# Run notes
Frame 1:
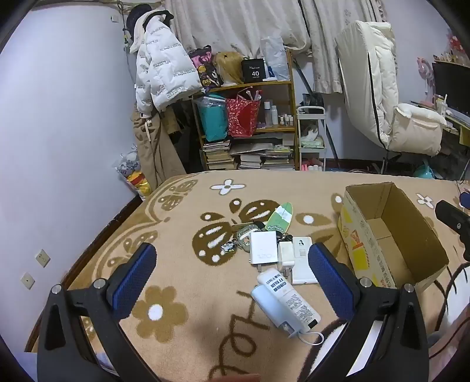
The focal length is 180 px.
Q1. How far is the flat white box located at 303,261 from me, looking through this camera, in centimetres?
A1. 31.5 centimeters

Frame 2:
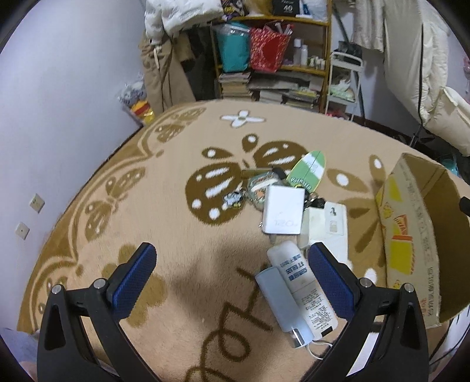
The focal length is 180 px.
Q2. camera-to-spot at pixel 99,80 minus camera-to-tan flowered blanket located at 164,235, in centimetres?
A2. 48.5 centimeters

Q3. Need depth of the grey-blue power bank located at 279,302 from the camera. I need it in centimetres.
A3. 17.5 centimeters

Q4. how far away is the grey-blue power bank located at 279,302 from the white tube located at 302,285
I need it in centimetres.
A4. 3.6 centimeters

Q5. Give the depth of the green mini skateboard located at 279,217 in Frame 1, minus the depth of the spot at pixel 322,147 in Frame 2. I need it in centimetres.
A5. 8.1 centimeters

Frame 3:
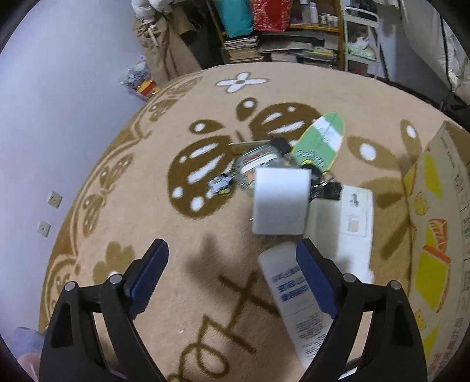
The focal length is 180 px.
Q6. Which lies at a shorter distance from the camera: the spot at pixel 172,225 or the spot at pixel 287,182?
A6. The spot at pixel 287,182

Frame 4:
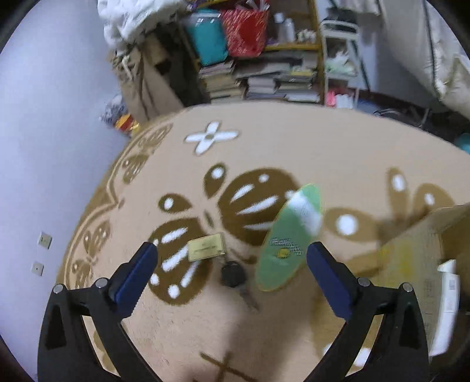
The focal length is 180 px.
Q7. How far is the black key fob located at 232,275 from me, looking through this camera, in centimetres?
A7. 20.0 centimeters

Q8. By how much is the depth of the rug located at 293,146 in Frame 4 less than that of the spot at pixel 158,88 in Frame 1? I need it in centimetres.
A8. 52.7 centimeters

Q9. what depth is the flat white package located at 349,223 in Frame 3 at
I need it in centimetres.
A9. 15.3 centimeters

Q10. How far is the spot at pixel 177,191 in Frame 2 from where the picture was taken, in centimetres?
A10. 30.8 centimeters

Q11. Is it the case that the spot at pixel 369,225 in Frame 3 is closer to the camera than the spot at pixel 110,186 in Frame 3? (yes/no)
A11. Yes

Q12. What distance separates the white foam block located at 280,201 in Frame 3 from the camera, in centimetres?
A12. 16.0 centimeters

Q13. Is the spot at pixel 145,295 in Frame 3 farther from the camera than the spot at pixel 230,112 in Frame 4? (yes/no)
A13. No

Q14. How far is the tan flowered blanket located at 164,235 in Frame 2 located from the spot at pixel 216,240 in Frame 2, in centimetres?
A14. 8.0 centimeters

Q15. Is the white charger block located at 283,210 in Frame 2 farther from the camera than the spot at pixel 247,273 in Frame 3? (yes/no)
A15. Yes

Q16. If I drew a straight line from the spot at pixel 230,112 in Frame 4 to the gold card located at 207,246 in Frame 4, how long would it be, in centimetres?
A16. 29.9 centimeters

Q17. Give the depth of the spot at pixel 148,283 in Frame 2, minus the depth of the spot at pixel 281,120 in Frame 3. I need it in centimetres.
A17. -3.9 centimeters

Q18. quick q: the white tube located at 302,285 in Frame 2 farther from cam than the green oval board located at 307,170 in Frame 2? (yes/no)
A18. No

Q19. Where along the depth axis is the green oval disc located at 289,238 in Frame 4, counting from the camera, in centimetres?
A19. 20.2 centimeters

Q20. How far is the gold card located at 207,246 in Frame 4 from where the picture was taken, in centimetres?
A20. 22.8 centimeters

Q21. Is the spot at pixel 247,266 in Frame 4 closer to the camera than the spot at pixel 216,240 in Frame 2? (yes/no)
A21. Yes

